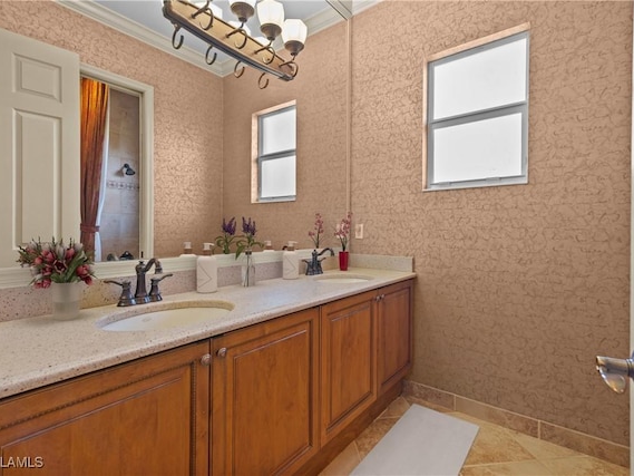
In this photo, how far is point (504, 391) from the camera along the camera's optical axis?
1.94 meters

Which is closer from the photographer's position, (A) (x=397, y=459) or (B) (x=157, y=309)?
(B) (x=157, y=309)

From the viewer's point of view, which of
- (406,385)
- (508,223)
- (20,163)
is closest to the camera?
(20,163)

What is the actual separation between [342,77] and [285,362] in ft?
7.02

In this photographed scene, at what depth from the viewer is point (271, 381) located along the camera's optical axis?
124cm

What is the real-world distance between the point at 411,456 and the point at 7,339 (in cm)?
177

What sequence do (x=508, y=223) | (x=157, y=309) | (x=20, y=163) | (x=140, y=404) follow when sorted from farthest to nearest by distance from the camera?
(x=508, y=223)
(x=157, y=309)
(x=20, y=163)
(x=140, y=404)

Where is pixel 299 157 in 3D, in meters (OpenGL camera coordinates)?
(-0.12, 0.55, -2.25)

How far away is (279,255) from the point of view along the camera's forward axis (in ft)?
6.78

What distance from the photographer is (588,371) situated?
1.69 m

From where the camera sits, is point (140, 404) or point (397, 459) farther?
point (397, 459)

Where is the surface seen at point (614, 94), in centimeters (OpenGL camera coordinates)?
(148, 72, -159)

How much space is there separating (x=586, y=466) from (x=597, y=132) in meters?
1.69

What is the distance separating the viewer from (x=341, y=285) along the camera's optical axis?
5.80ft

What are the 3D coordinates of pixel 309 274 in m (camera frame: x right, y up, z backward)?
(-0.05, -0.25, -2.24)

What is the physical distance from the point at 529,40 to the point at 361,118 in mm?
1108

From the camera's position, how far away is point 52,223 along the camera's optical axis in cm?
113

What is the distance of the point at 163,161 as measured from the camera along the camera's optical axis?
141cm

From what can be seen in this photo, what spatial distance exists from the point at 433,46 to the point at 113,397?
99.0 inches

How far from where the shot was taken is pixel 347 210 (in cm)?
254

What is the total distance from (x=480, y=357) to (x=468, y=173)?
1.18 meters

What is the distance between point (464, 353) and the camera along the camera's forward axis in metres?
2.08

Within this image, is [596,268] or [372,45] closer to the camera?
[596,268]
